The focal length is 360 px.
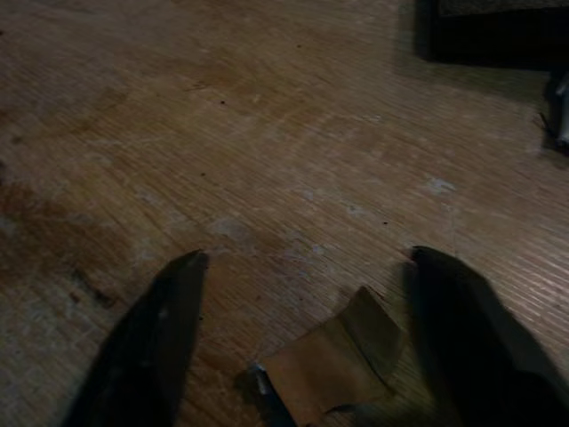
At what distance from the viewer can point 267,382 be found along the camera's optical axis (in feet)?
0.306

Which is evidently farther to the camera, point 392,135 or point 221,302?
point 392,135

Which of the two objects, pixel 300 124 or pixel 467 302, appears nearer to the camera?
pixel 467 302

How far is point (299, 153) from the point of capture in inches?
5.61

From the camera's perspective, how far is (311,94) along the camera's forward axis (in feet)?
0.542

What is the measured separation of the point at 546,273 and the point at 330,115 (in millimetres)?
96

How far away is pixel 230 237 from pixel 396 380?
65 mm

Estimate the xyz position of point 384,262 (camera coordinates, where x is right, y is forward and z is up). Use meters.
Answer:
(0.031, 0.113, -0.017)

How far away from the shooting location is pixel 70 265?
117 millimetres

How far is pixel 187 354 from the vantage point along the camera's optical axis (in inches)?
3.37

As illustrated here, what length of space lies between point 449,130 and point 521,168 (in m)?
0.030

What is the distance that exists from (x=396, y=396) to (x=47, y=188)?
0.139 m

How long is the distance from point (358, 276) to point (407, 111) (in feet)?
0.267

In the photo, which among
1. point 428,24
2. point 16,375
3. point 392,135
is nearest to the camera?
point 16,375

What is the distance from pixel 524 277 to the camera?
10.8 cm

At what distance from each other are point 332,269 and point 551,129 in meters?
0.107

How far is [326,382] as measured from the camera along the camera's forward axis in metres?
0.091

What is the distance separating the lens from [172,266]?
0.297 feet

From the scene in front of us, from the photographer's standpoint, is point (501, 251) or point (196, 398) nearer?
point (196, 398)

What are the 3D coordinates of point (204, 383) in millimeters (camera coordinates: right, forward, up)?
(-20, 90, -44)

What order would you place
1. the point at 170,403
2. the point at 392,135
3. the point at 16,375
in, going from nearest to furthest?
1. the point at 170,403
2. the point at 16,375
3. the point at 392,135

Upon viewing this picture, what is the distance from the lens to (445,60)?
0.176 meters

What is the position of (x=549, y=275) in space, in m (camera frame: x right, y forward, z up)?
(0.078, 0.107, -0.020)
